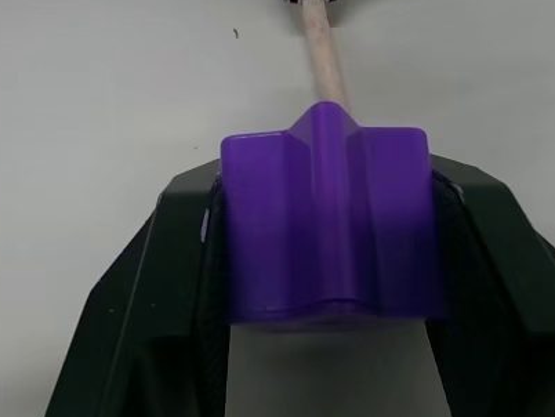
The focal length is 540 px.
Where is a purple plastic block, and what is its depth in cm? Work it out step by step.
Location: (332, 242)
Edges: (324, 102), (337, 317)
Size in the image = sqrt((337 - 324)^2 + (317 - 102)^2) = 215 px
Physical size: about 3.1 cm
Distance from the camera = focal length * physical size / size in the image = 540 * 3.1 / 215 = 7.8 cm
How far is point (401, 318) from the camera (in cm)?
7.5
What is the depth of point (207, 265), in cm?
6.6
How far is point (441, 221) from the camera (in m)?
0.077
